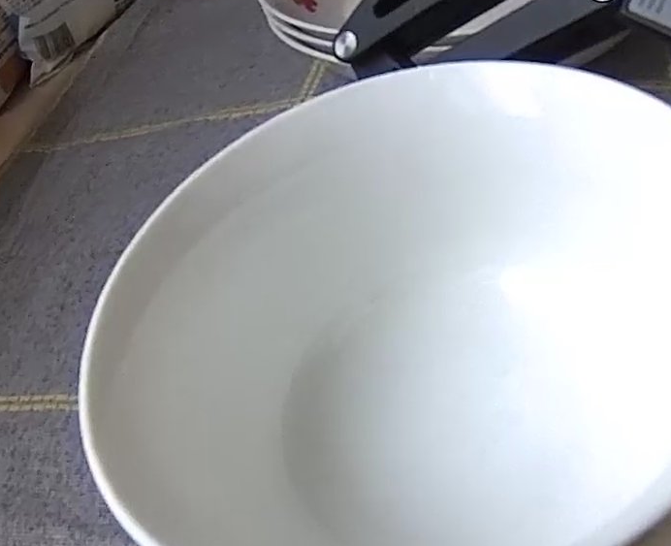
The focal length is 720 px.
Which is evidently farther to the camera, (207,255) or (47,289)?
(47,289)

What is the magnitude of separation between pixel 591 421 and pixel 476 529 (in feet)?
0.096

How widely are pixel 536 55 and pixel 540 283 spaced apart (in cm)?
5.1

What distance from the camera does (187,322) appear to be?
0.127 meters

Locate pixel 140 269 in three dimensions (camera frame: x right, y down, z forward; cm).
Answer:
(-3.4, -0.1, 12.4)

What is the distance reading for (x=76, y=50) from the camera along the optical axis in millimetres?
437

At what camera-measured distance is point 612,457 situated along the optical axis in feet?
0.384

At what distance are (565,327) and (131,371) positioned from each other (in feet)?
0.264

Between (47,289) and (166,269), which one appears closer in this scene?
(166,269)

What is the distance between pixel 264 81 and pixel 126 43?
130 millimetres

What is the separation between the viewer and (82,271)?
279 mm

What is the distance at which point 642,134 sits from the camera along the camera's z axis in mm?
112

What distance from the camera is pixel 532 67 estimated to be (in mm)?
125

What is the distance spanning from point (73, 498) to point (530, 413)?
0.496 feet

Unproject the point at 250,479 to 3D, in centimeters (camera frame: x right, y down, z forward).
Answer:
(-1.5, 3.5, 12.1)

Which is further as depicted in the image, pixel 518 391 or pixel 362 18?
pixel 362 18

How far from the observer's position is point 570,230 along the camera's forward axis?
132 millimetres

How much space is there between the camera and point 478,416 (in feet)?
0.435

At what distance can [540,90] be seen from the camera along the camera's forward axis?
124 millimetres

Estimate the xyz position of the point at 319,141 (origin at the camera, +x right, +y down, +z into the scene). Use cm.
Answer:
(-0.3, -2.5, 13.8)

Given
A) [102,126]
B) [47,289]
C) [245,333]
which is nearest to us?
[245,333]

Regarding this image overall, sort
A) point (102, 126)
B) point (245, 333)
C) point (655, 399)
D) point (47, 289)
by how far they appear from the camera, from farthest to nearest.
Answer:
point (102, 126) → point (47, 289) → point (245, 333) → point (655, 399)
